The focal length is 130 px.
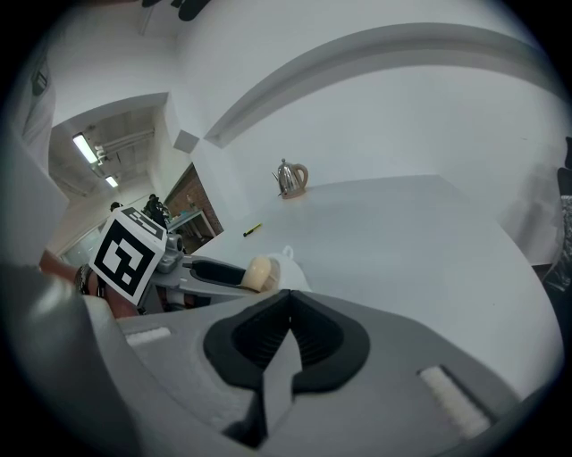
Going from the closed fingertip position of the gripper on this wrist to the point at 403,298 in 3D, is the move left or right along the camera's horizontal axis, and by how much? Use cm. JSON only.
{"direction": "right", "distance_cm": 17.0}

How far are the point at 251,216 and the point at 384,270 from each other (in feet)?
2.130

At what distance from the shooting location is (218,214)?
4.871ft

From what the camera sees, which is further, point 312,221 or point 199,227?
point 199,227

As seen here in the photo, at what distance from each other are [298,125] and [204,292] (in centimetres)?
92.1

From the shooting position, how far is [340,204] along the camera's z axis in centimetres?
48.8

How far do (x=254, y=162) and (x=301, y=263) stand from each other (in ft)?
3.353

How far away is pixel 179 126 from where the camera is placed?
0.846 m

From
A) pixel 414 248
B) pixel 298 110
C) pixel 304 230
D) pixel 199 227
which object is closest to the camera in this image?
pixel 414 248

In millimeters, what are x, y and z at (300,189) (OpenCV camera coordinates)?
(72, -215, 802)

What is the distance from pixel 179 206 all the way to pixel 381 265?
4.439 metres

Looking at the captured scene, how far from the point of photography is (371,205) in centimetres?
40.9

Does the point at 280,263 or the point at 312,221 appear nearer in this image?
the point at 280,263

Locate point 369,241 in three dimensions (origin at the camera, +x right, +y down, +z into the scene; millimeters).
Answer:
(178, 36, 273)

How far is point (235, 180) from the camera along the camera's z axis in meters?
1.289

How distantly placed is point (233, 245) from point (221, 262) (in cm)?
27.6

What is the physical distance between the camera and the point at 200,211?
217.2 cm

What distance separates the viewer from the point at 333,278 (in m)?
0.224

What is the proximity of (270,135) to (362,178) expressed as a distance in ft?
2.210

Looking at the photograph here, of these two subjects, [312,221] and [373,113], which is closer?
[312,221]

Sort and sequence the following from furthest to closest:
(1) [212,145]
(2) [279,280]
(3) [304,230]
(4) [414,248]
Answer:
(1) [212,145], (3) [304,230], (4) [414,248], (2) [279,280]

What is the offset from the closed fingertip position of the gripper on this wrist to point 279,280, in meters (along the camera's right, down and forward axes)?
(-0.006, 0.024, 0.073)

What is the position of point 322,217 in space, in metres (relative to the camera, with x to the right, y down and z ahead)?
(0.112, -0.027, 0.448)

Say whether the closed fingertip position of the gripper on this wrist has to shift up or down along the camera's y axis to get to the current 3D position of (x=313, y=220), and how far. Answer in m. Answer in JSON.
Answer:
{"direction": "up", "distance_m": 0.071}

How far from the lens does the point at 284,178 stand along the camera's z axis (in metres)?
0.784

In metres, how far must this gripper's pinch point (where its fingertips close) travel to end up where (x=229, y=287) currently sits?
0.072

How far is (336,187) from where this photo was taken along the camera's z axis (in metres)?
0.709
